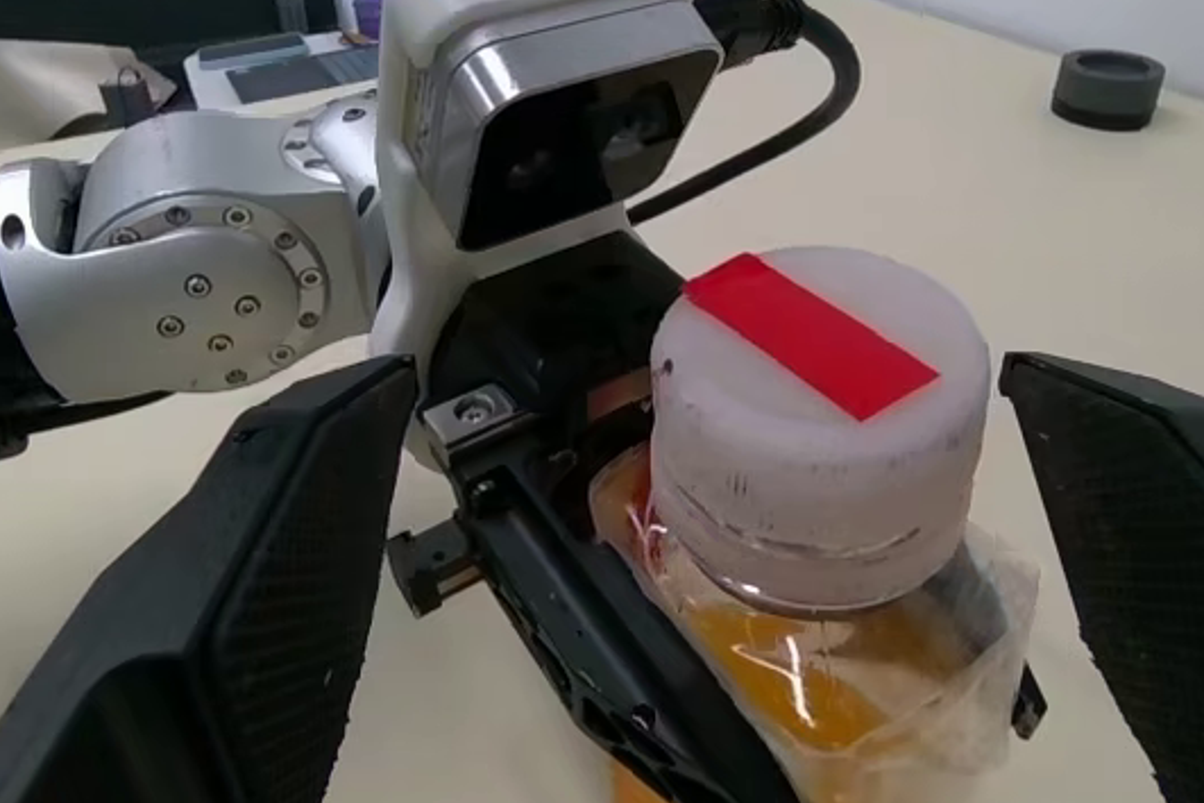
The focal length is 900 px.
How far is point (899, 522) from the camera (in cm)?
10.5
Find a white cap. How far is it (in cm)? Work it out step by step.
Location: (817, 511)
Endpoints: (657, 425), (983, 432)
Span in pixels = √((983 − 657)² + (432 − 425)²) = 326 px
True span ≈ 4.0 cm
Distance = focal length × true span ÷ span in pixels = 900 × 4.0 ÷ 326 = 11.0 cm
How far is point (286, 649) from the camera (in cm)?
6.7
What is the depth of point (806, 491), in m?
0.10
